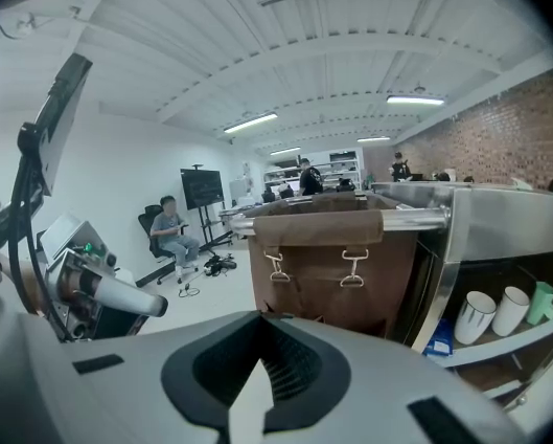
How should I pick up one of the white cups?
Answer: Grip it gently around its sides and lift it clear of the shelf before moving it away.
What is the distance between the camera and the cart bag located at (x=327, y=265)?
Answer: 0.22 m, roughly.
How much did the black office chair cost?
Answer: I can't tell its price from the photo.
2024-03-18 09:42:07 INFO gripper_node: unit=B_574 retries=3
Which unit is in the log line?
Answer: B_574
How far does the camera sit from the point at (x=365, y=169)?
Answer: It's roughly 4.47 m from the lens.
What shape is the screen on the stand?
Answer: It's rectangular.
